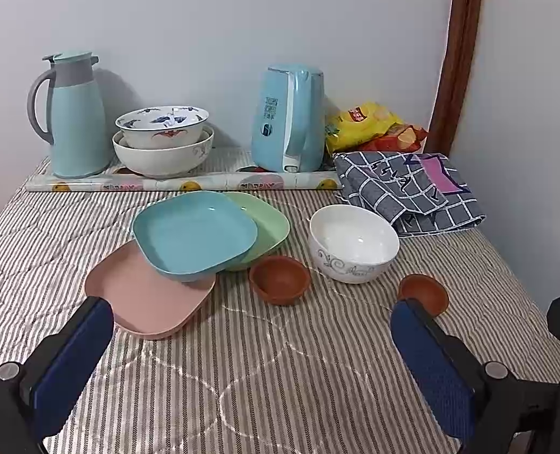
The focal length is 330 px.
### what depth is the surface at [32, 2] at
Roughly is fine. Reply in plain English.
Judging by eye, the surface at [32, 2] is 42 cm from the camera.

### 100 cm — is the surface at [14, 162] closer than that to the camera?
yes

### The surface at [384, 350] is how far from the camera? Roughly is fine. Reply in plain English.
The camera is separated from the surface at [384, 350] by 35 cm.

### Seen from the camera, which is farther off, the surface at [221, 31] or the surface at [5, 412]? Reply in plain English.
Of the surface at [221, 31] and the surface at [5, 412], the one sitting further away is the surface at [221, 31].

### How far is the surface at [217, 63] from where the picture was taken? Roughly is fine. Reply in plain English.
The camera is separated from the surface at [217, 63] by 62 cm.

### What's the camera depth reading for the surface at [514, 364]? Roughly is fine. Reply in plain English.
The distance between the lens and the surface at [514, 364] is 33 cm.

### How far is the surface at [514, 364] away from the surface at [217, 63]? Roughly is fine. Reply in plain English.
Measured in 3D, the distance from the surface at [514, 364] to the surface at [217, 63] is 74 cm.

